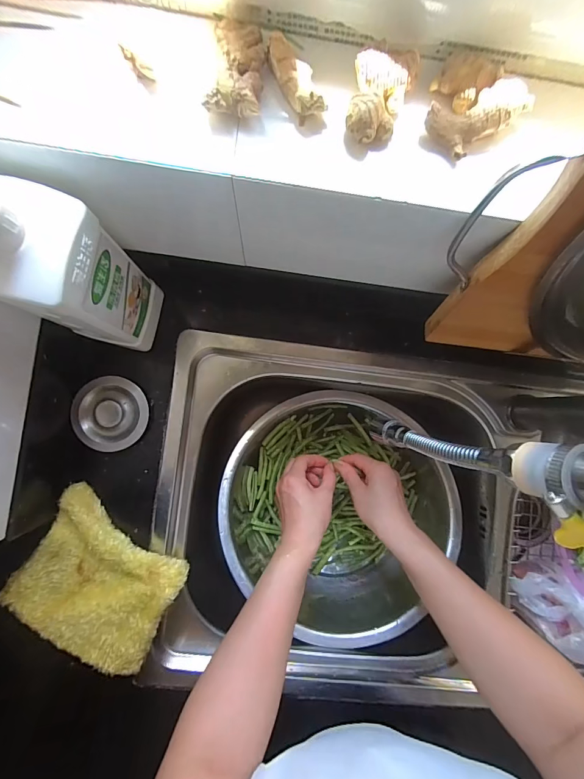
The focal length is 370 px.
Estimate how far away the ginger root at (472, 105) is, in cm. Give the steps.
Edges: (430, 139), (520, 78)
Real span ≈ 6.6 cm
Apparent span = √((520 - 430)² + (139 - 78)²) = 109 px
Distance from the camera = focal length × real span / apparent span = 370 × 6.6 / 109 = 22.4 cm
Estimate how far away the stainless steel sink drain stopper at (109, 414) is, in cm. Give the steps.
Edges: (70, 414), (149, 414)
Real span ≈ 9.1 cm
Apparent span = 149 - 70 = 79 px
Distance from the camera = focal length × real span / apparent span = 370 × 9.1 / 79 = 42.6 cm
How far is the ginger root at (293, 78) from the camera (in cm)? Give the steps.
Edges: (274, 31), (313, 118)
Real span ≈ 5.7 cm
Apparent span = √((313 - 274)² + (118 - 31)²) = 95 px
Distance from the camera = focal length × real span / apparent span = 370 × 5.7 / 95 = 22.2 cm
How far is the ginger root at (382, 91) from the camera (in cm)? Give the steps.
Edges: (384, 49), (368, 147)
Real span ≈ 5.9 cm
Apparent span = √((384 - 368)² + (147 - 49)²) = 99 px
Distance from the camera = focal length × real span / apparent span = 370 × 5.9 / 99 = 22.1 cm
